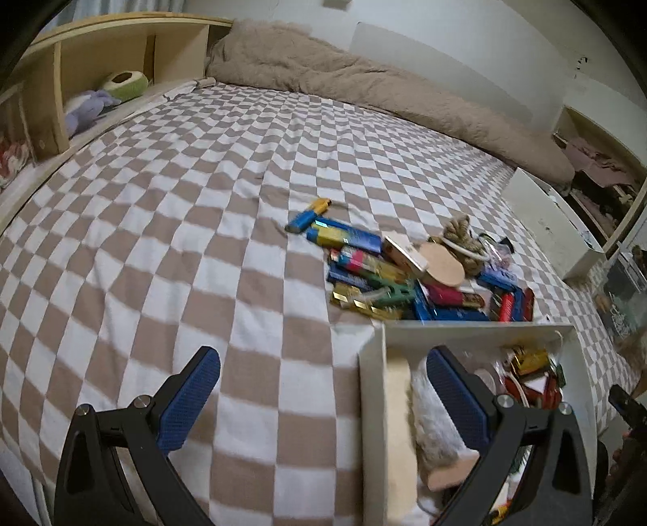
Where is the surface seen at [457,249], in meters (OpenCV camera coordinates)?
(0.173, -0.036, 0.281)

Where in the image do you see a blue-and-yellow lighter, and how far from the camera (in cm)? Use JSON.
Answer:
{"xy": [309, 217], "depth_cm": 27.7}

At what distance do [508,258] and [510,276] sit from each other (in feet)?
0.09

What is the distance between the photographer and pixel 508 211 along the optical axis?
512 mm

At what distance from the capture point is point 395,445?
0.14 metres

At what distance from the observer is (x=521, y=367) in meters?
0.18

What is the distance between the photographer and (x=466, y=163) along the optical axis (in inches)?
25.35

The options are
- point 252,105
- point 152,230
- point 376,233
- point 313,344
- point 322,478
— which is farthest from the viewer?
point 252,105

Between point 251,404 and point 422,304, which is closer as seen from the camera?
point 251,404

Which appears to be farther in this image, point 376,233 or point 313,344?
point 376,233

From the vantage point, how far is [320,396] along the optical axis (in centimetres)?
15.9

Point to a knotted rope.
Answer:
(459, 239)

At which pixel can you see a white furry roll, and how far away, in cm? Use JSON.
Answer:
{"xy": [435, 425], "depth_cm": 12.6}

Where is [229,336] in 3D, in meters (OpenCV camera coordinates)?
(-0.067, 0.043, 0.169)

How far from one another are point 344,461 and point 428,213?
1.192ft

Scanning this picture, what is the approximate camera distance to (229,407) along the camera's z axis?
5.32 inches

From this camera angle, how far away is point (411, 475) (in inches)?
4.78

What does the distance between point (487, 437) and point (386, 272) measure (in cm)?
19.8

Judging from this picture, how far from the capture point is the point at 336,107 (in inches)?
27.14

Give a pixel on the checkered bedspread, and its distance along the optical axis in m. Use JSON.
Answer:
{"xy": [162, 243], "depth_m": 0.203}

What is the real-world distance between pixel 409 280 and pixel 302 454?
190 mm
